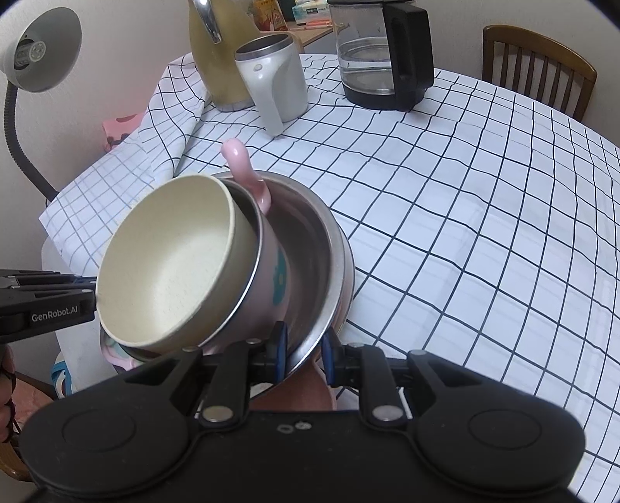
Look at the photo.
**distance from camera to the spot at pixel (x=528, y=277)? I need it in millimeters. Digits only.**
213

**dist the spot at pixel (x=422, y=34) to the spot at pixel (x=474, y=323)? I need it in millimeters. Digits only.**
312

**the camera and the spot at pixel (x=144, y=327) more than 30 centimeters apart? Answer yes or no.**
no

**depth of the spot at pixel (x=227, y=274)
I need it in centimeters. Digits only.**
12.2

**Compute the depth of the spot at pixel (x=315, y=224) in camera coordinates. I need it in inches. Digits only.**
6.6

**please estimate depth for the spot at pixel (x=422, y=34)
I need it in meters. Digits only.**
0.229

